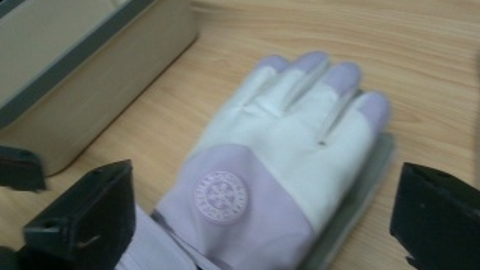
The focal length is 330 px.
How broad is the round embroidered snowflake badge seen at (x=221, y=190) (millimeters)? My estimate is 28mm.
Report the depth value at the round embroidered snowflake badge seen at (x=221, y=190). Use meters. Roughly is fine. Around 0.18m.
